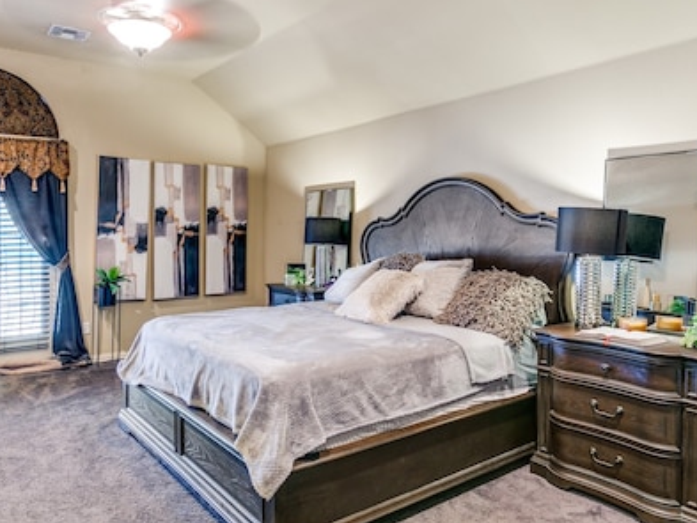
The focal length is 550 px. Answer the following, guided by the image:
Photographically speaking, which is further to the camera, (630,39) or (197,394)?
(630,39)

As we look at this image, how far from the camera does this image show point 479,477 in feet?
10.2

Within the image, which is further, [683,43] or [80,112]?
[80,112]

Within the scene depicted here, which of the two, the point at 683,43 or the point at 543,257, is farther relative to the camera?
the point at 543,257

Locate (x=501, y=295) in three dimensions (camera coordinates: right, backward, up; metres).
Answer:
(0.94, -3.46, -0.20)

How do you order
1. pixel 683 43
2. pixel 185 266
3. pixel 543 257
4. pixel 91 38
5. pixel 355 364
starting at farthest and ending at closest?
1. pixel 185 266
2. pixel 91 38
3. pixel 543 257
4. pixel 683 43
5. pixel 355 364

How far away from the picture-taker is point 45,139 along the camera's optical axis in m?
5.14

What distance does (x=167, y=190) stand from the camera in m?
5.91

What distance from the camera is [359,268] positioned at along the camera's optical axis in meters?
4.61

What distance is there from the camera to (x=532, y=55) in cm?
377

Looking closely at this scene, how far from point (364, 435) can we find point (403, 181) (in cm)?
291

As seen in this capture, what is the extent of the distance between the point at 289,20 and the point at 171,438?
3.20 meters

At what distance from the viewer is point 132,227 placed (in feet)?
18.7

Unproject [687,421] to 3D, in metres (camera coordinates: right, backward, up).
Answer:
(1.55, -2.65, -0.73)

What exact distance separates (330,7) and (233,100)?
2397 mm

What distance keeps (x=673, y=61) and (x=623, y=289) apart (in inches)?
53.7

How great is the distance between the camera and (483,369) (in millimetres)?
3122

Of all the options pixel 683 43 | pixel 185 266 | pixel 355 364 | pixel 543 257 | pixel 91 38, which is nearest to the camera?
pixel 355 364

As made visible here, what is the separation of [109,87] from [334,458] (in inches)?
188

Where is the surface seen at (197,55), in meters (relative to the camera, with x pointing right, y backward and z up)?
(-1.47, -5.17, 2.01)

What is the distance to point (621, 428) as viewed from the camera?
288cm

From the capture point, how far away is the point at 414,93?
15.3 ft

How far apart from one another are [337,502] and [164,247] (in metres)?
4.14
